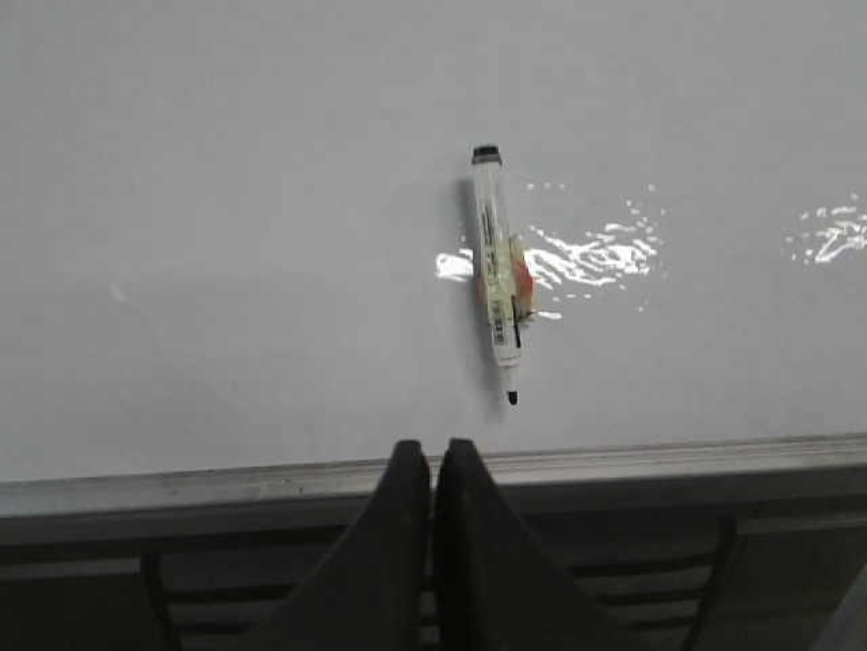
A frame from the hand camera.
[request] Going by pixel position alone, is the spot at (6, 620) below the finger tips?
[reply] Yes.
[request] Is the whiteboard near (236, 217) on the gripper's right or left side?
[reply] Left!
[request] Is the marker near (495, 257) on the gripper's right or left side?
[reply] Right!
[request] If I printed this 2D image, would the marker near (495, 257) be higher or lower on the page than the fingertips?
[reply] The marker near (495, 257) is higher in the 2D image.
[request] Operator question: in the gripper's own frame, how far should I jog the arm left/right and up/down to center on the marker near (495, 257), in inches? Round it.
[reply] Move 1 inch right and 1 inch down.
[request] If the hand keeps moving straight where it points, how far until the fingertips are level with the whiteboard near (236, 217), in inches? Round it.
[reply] About 10 inches.
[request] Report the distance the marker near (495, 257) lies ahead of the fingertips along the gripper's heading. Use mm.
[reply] Still 229 millimetres.
